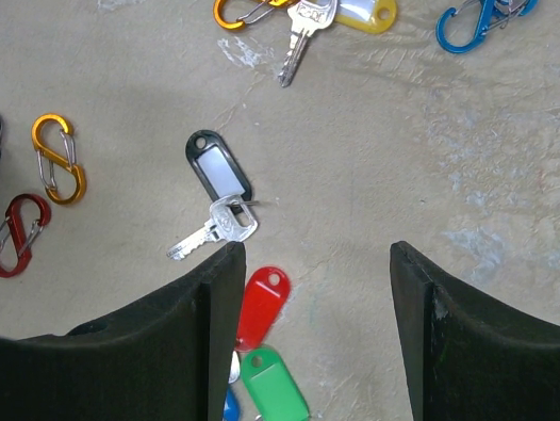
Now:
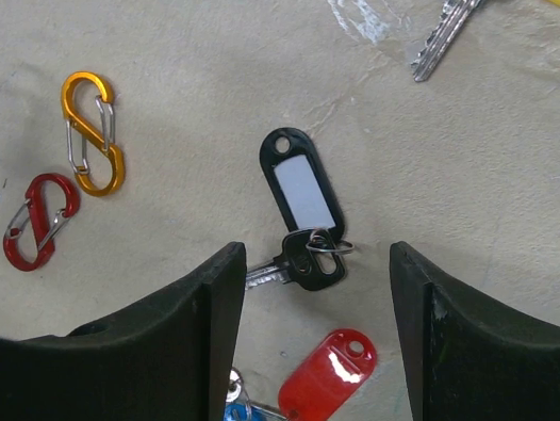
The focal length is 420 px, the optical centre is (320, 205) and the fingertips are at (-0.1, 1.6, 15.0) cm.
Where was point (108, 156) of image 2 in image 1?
[72, 172]
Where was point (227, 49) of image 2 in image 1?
[154, 85]
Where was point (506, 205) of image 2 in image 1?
[354, 156]
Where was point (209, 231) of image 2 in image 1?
[156, 215]
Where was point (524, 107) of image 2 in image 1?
[352, 92]
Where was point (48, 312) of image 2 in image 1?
[28, 311]
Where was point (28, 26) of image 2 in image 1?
[1, 89]
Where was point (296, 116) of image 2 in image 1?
[208, 122]
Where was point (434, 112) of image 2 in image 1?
[298, 104]
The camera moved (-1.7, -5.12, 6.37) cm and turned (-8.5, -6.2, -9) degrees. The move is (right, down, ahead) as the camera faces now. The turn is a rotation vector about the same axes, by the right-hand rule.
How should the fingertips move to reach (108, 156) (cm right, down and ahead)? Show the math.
Same point in image 1: (72, 172)
Lens distortion: small
Without the rotation = (72, 172) rotated by (8.5, 6.2, 9) degrees = (136, 78)
Parallax in y = 78 - 156 = -78 px
Pixels from centre = 78 - 205 = -127 px
Depth = (focal length * move down - pixels from centre * move ahead) / parallax = (420 * (-5.12) - (-127) * 6.37) / (-78) = (-2150.4 - (-808.99)) / (-78) = -1341.41 / (-78) = 17.2 cm
Right of the camera ≈ -8.8 cm
Down from the camera ≈ -2.1 cm
From the fingertips = (right, down, depth) - fingertips = (-8.8, -2.1, 17.2) - (-0.1, 1.6, 15.0) = (-8.7, -3.7, 2.2) cm
Would closing now pinch that exact spot? no
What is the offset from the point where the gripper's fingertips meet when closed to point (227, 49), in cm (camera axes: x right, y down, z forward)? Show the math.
Same point in image 1: (154, 85)
Lens distortion: small
Without the rotation = (154, 85) rotated by (8.5, 6.2, 9) degrees = (222, -2)
Parallax in y = -2 - 49 = -51 px
Pixels from centre = -2 - 205 = -207 px
Depth = (focal length * move down - pixels from centre * move ahead) / parallax = (420 * (-5.12) - (-207) * 6.37) / (-51) = (-2150.4 - (-1318.59)) / (-51) = -831.81 / (-51) = 16.3 cm
Right of the camera = (x - centre x) * depth / focal length = (227 - 320) * 16.3 / 420 = -3.6 cm
Down from the camera = (y - centre y) * depth / focal length = (49 - 205) * 16.3 / 420 = -6.1 cm
From the fingertips = (right, down, depth) - fingertips = (-3.6, -6.1, 16.3) - (-0.1, 1.6, 15.0) = (-3.5, -7.7, 1.3) cm
Would closing now pinch that exact spot? no
